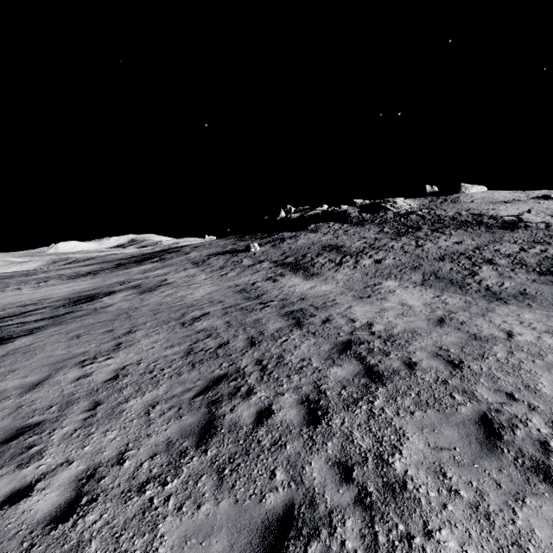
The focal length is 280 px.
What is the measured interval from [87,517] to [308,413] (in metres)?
3.83

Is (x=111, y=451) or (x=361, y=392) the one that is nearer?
(x=111, y=451)

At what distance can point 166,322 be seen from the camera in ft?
40.9

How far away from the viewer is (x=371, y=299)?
1377 centimetres

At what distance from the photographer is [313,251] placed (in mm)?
29844

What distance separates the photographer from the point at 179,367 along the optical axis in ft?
27.0

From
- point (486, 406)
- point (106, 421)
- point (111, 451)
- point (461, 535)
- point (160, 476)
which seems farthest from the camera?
point (106, 421)

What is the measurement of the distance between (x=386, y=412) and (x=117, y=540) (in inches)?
188

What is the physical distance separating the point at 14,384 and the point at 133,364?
3.13m

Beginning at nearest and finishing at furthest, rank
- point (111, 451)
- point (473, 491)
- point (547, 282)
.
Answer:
point (473, 491) < point (111, 451) < point (547, 282)

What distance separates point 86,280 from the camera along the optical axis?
2984 centimetres

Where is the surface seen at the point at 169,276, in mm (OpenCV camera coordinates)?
(-10493, -42, 27188)

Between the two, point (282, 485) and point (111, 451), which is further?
point (111, 451)

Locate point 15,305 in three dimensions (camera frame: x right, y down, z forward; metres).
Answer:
(-18.36, 2.04, 19.48)

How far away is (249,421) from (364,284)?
12.9m

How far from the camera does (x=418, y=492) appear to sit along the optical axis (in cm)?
391

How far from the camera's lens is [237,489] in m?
4.18

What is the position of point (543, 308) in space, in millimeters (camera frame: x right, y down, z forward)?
(10590, 1253, 10984)

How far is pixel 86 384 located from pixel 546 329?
13938 mm

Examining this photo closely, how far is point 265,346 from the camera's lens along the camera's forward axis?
901cm

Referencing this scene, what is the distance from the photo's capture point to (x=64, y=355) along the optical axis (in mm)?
9625

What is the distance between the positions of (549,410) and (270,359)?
6112 millimetres

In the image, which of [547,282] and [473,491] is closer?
[473,491]
